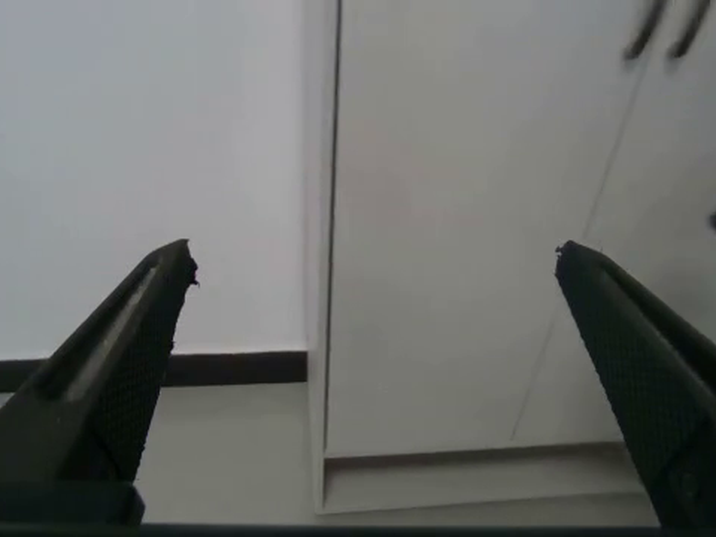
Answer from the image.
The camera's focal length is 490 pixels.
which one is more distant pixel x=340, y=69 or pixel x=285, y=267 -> Pixel x=285, y=267.
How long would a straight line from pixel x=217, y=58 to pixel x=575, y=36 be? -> Approximately 0.451 metres.
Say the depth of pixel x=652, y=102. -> Approximately 0.463 metres.
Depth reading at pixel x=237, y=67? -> Approximately 0.660 metres.
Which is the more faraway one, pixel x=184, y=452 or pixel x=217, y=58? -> Pixel x=184, y=452.
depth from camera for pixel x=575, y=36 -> Approximately 0.420 metres.
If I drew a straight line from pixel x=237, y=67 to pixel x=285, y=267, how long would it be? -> Approximately 0.321 metres.
